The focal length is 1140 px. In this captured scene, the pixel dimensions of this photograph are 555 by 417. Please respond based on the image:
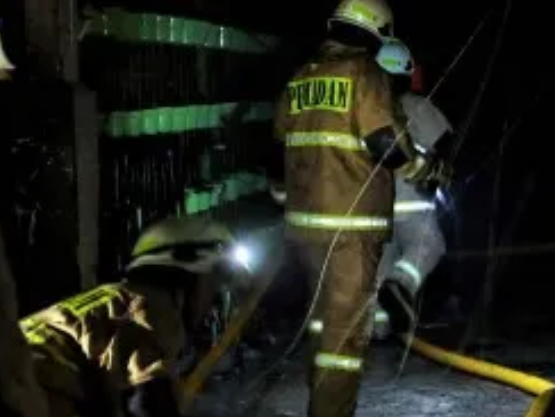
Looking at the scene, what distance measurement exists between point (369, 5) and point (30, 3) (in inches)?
92.0

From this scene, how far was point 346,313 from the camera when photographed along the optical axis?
708 centimetres

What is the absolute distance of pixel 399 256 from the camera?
1000cm

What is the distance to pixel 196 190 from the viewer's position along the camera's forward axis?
975 cm

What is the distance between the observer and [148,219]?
8.71 metres

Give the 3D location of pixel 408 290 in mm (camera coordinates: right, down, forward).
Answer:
(1108, 689, 9702)

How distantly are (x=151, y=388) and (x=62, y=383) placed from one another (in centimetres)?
28

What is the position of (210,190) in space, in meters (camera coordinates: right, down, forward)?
(-0.59, -0.16, 10.07)

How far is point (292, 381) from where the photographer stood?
354 inches

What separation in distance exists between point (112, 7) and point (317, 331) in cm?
264

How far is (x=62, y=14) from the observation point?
20.1 feet

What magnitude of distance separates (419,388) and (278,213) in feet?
11.7

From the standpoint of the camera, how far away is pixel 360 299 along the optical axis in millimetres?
7100

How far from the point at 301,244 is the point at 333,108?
0.93 metres

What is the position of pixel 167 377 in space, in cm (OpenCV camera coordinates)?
(-35, 53, 368)

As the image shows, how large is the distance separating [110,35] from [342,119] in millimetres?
1815

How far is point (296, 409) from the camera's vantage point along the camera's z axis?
819 centimetres

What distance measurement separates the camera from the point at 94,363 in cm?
371
